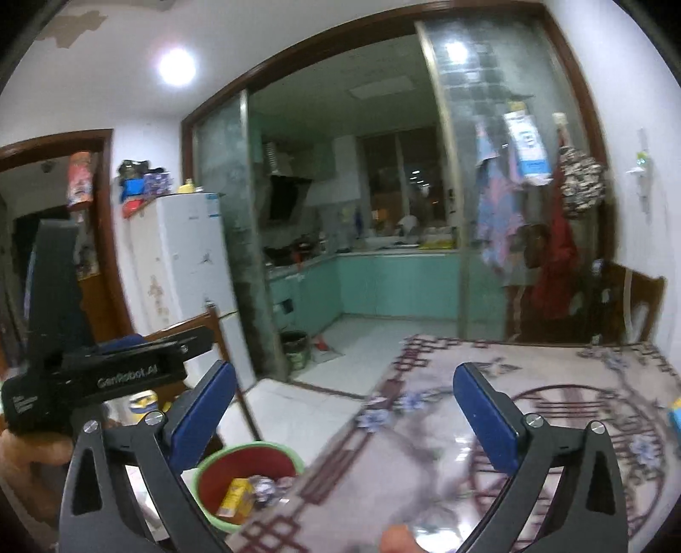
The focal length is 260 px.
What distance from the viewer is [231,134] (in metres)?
1.55

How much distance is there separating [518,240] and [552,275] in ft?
0.71

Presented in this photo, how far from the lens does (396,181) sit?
9.897ft

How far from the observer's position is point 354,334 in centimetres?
257.6

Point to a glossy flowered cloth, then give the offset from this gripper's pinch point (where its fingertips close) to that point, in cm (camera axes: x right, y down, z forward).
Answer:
(554, 383), offset (47.7, 18.0, 28.6)

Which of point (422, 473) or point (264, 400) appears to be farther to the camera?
point (264, 400)

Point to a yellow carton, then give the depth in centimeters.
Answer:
(236, 499), 39.6 centimeters

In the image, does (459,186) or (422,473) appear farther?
(459,186)

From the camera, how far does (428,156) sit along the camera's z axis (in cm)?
273.8

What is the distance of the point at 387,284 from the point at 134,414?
8.603ft

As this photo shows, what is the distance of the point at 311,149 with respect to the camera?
115.74 inches

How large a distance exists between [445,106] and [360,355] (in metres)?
1.91

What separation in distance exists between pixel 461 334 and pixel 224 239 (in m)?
1.54

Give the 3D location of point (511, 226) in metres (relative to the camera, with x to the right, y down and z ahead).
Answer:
(0.714, -0.254, 0.918)

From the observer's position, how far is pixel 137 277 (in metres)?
1.49

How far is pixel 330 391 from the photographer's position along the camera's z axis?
1.70m

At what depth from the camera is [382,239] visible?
3191 millimetres

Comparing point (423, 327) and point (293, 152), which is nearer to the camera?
point (423, 327)

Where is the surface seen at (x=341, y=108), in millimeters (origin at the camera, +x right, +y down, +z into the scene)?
(5, -1771, 2163)
